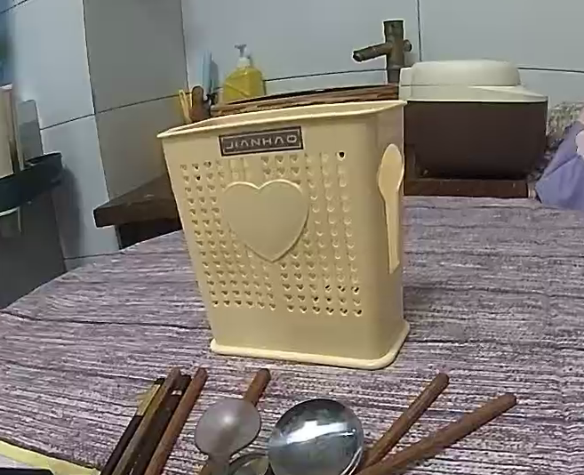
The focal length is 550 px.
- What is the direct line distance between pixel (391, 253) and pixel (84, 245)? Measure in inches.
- About 38.4 inches, straight-line.
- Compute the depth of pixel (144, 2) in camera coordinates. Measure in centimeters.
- About 118.4 centimeters from the camera.
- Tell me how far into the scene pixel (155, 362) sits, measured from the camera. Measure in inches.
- About 14.9 inches from the camera.
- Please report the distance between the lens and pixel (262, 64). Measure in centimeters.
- Maybe 133.2 centimeters.
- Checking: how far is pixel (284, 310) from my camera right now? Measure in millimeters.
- 341 millimeters from the camera.
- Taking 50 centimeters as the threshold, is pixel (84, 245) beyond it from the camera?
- yep
